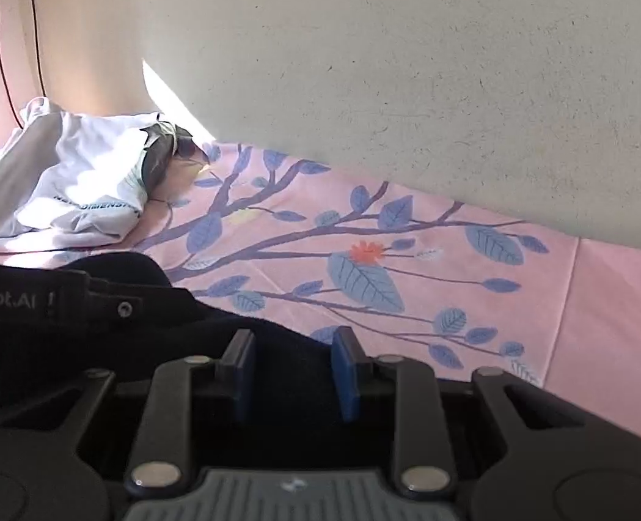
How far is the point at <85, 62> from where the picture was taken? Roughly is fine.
Its depth is about 50cm.
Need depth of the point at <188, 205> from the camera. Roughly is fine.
About 38cm from the camera.
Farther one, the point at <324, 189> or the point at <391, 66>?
I'd go with the point at <324, 189>.
